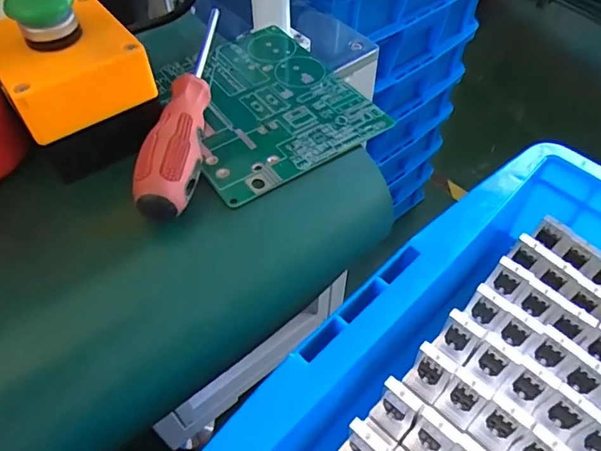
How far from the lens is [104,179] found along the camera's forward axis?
0.29 meters

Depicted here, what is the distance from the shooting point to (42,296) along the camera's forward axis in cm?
25.6

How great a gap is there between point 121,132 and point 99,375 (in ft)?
0.44

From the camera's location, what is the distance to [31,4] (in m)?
0.24

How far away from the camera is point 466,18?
0.99 meters

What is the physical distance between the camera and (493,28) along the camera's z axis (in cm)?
196.8

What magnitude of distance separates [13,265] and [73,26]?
5.19 inches

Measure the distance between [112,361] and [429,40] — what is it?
870 millimetres

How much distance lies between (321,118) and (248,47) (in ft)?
0.32

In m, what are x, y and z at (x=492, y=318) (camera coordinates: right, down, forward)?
(0.142, 0.069, 0.368)

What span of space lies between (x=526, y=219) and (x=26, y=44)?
38.5 cm

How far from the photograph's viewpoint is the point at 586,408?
30.7 cm

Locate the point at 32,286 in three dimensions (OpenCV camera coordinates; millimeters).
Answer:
(-139, 32, 258)

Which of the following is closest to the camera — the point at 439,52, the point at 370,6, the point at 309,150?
the point at 309,150

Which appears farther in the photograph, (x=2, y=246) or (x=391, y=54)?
(x=391, y=54)

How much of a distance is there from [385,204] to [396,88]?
0.68 m

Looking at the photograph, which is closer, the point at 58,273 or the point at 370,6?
the point at 58,273

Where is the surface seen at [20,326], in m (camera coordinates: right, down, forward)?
(-0.139, 0.050, 0.248)

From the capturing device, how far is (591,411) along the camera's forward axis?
12.04 inches

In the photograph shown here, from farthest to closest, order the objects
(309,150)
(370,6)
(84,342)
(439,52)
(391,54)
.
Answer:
(439,52) > (391,54) > (370,6) > (309,150) > (84,342)

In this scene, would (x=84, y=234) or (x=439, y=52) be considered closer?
(x=84, y=234)

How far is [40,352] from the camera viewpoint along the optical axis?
0.25m

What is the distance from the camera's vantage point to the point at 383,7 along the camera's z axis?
0.81m
